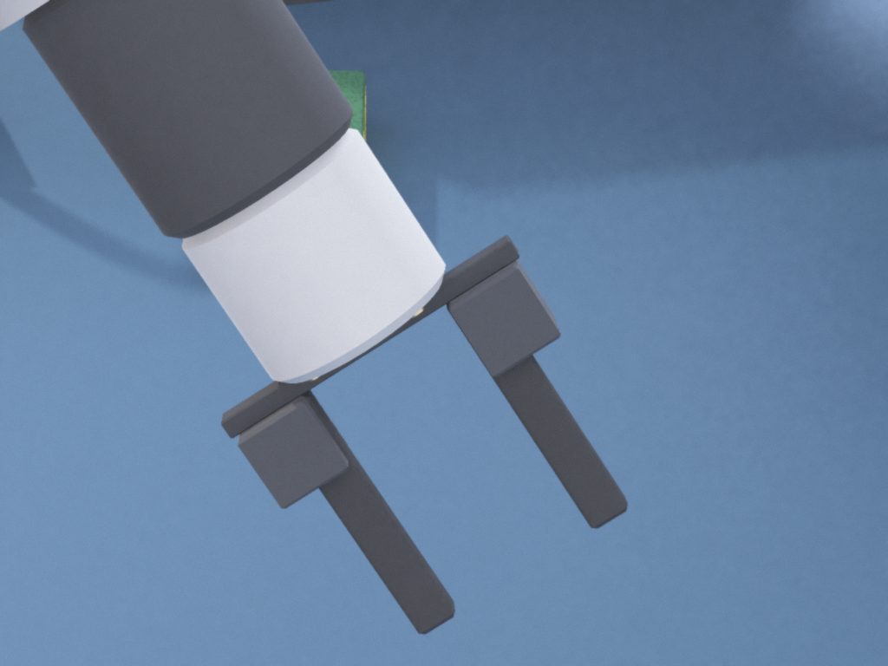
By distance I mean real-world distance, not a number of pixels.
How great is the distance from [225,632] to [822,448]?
0.262 meters

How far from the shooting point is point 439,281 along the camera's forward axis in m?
0.649

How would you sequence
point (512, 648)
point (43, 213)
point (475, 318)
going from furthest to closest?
point (43, 213)
point (512, 648)
point (475, 318)

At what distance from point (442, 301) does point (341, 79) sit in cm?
45.6

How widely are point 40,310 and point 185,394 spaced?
0.086 metres

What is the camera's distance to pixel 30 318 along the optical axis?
1.018 metres

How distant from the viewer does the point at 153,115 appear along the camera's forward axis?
615mm

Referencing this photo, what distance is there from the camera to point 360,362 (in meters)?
0.998

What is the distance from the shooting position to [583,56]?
45.73 inches

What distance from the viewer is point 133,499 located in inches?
36.96

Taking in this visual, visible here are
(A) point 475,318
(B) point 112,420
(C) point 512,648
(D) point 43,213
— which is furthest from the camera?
(D) point 43,213

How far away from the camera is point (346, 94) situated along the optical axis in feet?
3.571

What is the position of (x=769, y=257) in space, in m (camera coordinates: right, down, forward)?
(0.148, -0.035, 1.050)

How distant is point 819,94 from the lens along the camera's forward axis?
1139 mm

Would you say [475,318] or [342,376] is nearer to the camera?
[475,318]

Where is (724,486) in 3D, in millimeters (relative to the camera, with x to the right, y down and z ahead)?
(115, 63, 945)

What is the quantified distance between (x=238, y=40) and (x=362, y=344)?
9.0cm

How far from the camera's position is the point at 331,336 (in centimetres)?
63.3

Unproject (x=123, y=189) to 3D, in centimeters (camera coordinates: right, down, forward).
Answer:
(-15.1, -6.8, 108.4)

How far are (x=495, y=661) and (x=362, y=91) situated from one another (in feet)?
1.066

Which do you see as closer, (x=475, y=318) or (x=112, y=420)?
(x=475, y=318)

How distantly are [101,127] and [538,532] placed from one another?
35.3 cm

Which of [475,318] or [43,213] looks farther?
[43,213]
